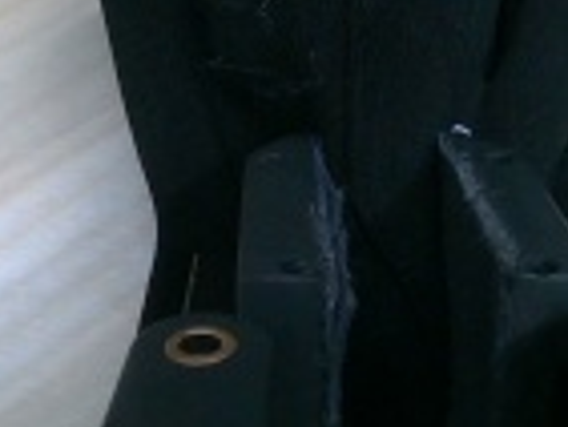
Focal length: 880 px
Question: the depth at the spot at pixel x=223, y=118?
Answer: 10.1 cm

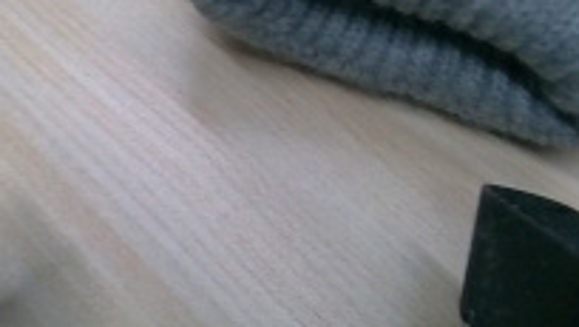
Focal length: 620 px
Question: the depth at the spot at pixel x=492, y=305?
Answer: 8.7 cm

